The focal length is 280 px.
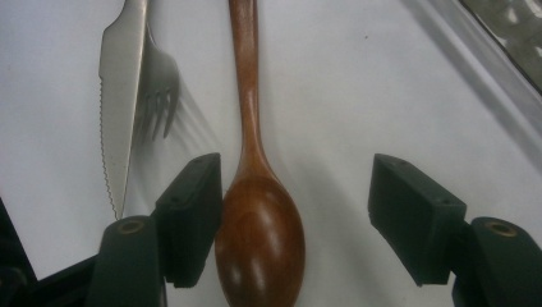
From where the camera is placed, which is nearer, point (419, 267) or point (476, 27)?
point (419, 267)

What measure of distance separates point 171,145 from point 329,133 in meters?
0.082

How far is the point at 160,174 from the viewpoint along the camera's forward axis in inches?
5.69

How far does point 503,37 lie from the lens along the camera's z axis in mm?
135

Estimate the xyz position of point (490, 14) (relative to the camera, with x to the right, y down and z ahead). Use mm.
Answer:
(107, -68, 133)

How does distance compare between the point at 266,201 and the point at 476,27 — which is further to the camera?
the point at 476,27

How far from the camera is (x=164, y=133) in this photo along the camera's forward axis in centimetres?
14.7

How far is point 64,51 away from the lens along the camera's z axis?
156mm

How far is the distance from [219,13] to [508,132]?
0.161 meters

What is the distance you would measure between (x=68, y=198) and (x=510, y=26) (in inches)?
9.26

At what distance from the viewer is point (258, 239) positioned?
93 mm

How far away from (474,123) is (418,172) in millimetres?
80

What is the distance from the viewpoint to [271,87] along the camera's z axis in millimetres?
146

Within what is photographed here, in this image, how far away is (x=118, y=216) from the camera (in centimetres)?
12.7

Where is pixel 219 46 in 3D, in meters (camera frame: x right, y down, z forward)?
(-0.028, -0.059, 0.150)

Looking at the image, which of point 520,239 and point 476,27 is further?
point 476,27

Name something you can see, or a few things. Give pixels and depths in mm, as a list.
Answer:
- fork (156, 96): 145 mm
- knife (118, 101): 135 mm

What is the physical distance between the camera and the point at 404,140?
13.8cm
